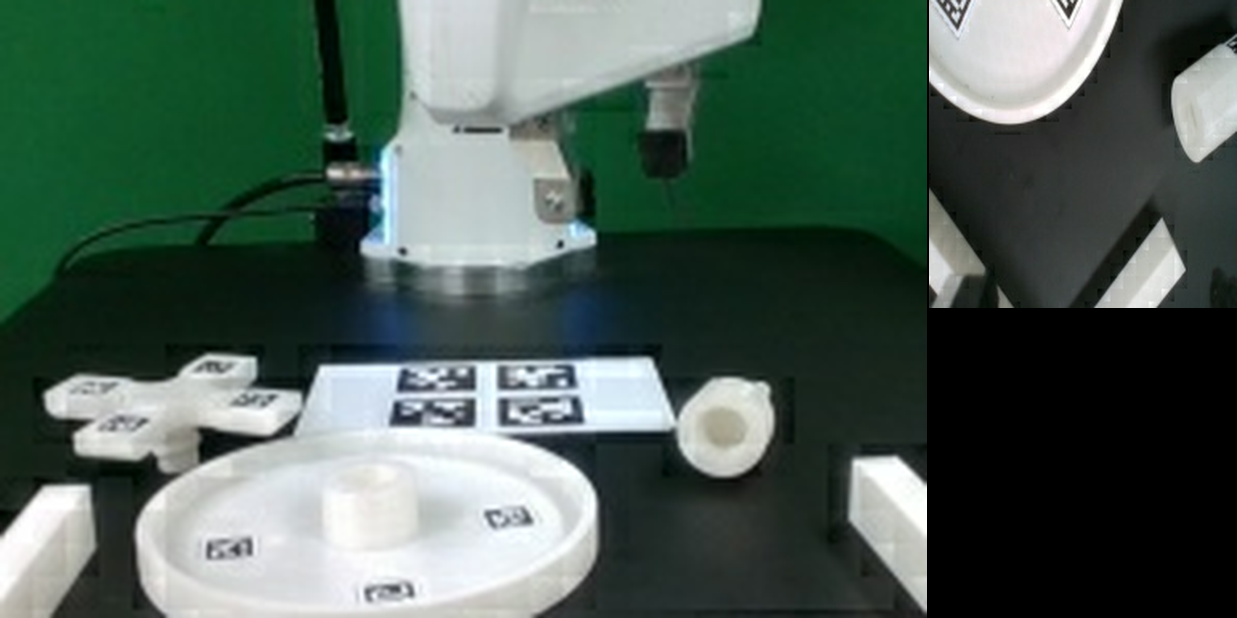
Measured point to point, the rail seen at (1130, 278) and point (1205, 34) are 5.6 inches apart.
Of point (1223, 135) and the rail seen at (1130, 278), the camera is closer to point (1223, 135).
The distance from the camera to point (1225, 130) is 7.7 inches.
